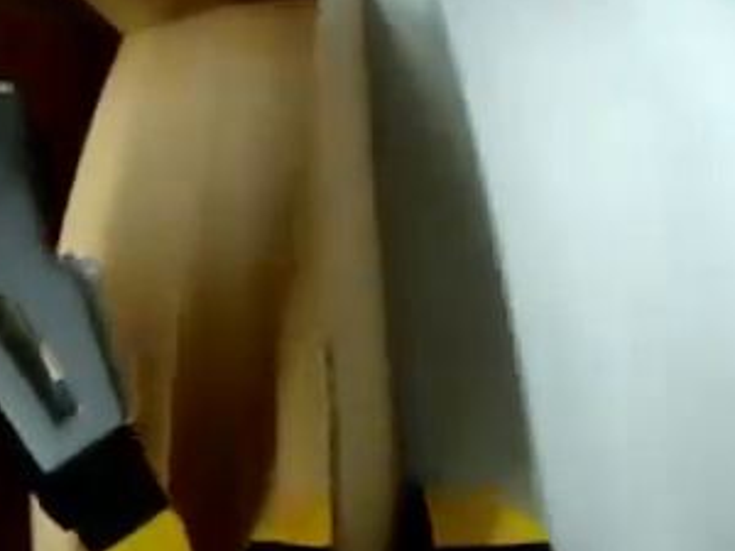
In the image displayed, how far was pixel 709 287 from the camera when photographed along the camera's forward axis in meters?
0.14

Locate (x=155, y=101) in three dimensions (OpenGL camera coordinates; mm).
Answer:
(-93, 75, -203)

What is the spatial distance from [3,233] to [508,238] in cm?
13.3

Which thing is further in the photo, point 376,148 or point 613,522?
point 376,148

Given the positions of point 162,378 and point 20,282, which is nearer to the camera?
point 20,282

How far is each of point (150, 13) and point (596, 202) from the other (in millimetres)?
224

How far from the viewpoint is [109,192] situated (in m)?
0.19

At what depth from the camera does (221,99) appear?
0.19m

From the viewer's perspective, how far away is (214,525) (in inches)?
5.11

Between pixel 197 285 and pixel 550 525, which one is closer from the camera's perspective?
pixel 550 525

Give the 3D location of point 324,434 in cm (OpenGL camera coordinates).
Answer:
(-1.2, -4.3, -13.6)

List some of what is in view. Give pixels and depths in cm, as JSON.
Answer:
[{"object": "white round table", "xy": [672, 285], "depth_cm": 13.8}]

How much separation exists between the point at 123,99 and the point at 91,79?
0.113 ft

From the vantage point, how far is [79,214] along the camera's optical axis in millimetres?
186

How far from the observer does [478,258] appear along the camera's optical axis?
15.3cm

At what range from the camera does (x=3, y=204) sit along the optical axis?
0.215 feet

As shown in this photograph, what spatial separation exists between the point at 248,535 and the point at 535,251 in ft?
0.38

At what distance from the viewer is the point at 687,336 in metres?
0.13
